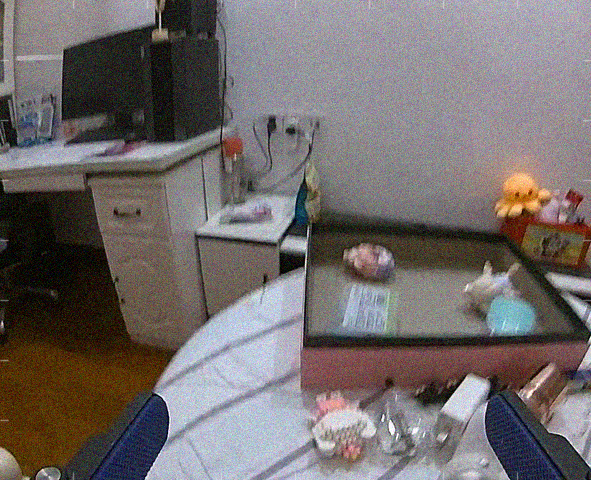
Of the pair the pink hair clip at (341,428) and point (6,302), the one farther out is point (6,302).
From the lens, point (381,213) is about 1.51 m away.
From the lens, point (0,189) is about 1.28 m away.
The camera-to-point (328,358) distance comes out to 0.30 m.
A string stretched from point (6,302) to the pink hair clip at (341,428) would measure 1.90 m.
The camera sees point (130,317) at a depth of 1.35 m.
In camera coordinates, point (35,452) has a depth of 0.89 m.
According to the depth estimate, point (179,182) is 1.16 m from the camera.
